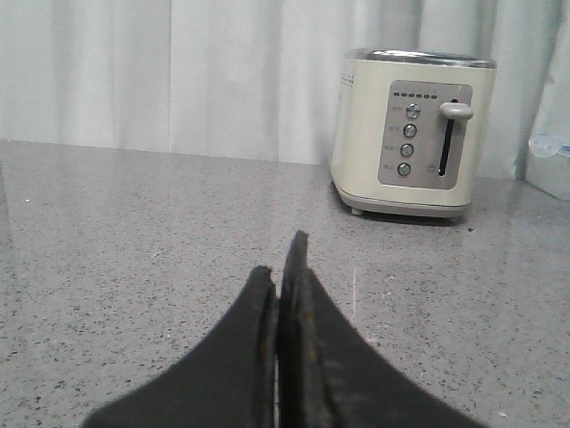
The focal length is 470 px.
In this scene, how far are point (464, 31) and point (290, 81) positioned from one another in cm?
26.4

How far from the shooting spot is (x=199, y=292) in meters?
0.350

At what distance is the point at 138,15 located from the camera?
69.6cm

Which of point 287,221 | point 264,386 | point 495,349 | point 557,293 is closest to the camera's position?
point 264,386

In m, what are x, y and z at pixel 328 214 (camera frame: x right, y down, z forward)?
(0.049, 0.000, 0.537)

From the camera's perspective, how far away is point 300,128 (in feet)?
2.474

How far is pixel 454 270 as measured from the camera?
0.414 metres

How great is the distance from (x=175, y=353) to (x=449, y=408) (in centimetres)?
24.2

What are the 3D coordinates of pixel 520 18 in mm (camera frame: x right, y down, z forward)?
(336, -279, 672)

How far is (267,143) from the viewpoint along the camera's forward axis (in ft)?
2.501

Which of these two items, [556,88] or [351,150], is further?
[556,88]

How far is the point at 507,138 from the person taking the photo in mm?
740

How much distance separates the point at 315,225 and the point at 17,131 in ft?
1.796

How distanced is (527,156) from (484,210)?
0.209 meters

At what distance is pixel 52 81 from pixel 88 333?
1.870ft

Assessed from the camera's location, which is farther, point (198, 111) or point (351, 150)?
point (198, 111)

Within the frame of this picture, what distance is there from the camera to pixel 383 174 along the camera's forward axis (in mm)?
501

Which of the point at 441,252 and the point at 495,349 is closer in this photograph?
the point at 495,349

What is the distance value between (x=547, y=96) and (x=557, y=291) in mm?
442

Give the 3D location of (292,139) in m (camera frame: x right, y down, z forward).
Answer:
(0.012, -0.120, 0.761)

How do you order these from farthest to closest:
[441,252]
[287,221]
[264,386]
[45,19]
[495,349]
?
[45,19] → [287,221] → [441,252] → [495,349] → [264,386]

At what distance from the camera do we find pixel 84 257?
1.294ft

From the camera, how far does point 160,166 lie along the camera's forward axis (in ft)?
2.258
